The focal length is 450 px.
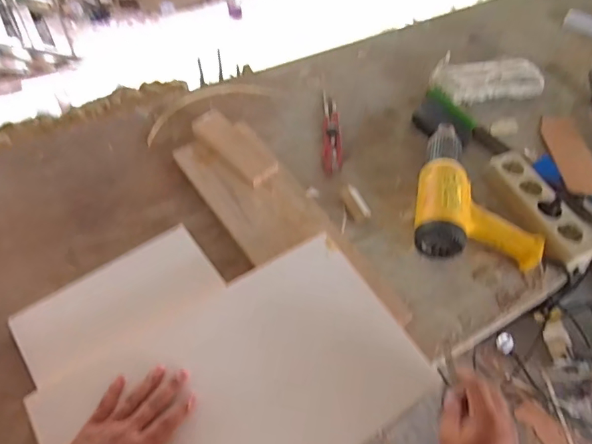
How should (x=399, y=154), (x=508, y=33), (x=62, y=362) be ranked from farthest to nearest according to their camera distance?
(x=508, y=33) → (x=399, y=154) → (x=62, y=362)

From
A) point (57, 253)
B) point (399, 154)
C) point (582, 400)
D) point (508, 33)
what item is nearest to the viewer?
point (57, 253)

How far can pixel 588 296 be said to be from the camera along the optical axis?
1506 mm

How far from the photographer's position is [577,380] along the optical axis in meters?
1.337

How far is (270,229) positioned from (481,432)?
0.363 metres

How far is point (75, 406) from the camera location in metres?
0.504

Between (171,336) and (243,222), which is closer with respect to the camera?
(171,336)

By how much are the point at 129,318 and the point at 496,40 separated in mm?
934

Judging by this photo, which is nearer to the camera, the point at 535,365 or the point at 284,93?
the point at 284,93

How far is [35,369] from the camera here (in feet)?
1.704

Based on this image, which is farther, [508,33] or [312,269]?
[508,33]

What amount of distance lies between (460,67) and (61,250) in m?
0.773

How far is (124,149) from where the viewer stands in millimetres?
727

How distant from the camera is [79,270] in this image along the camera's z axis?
63.2 cm

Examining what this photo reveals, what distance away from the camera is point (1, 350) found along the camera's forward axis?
0.555 metres

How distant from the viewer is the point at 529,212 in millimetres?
674

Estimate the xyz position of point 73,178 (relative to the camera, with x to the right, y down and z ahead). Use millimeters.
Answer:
(-336, -66, 685)

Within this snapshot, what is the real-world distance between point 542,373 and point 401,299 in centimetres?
103.4

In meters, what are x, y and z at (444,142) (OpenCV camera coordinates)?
(0.245, -0.132, 0.741)

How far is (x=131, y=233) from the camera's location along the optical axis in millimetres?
659

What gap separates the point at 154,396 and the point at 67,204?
0.333 meters

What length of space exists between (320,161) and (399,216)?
16.0cm

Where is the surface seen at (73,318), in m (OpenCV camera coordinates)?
(-0.269, 0.117, 0.546)
